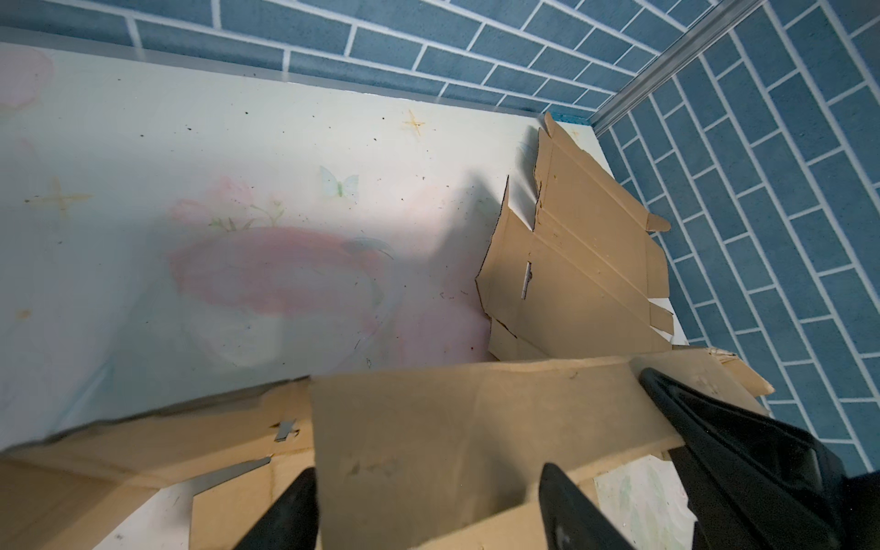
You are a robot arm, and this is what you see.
Q1. How should I move, left or right, to get my gripper in line with the cardboard at [462, 474]?
A1. Right

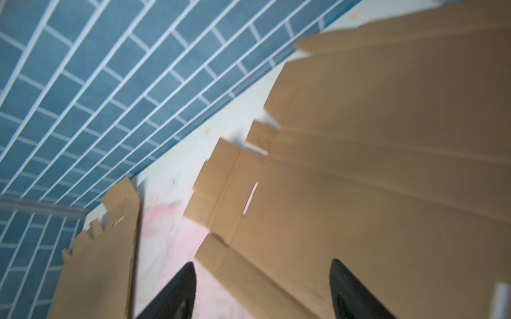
Q2. How should I move, left or right, to get my gripper in line with the cardboard box at [378, 186]?
A2. Right

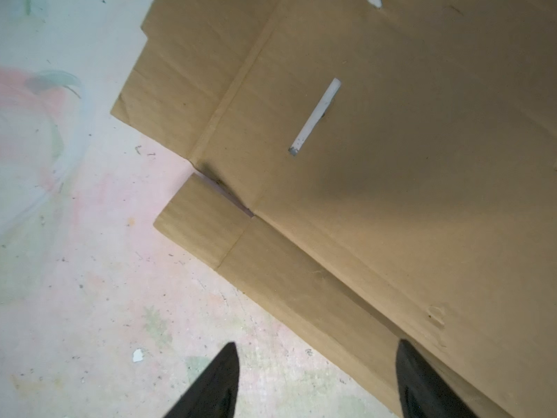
Q3. How should I move, left or right, to get my gripper in line with the cardboard at [455, 199]?
A3. Right

